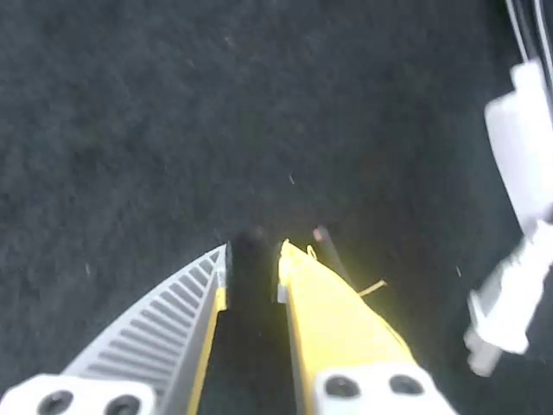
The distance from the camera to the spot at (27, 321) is 113 millimetres.
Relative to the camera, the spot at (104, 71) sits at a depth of 108 millimetres.
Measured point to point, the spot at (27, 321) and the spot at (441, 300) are 130 millimetres apart.
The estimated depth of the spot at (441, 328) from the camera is 137 millimetres.
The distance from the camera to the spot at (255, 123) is 116 millimetres.
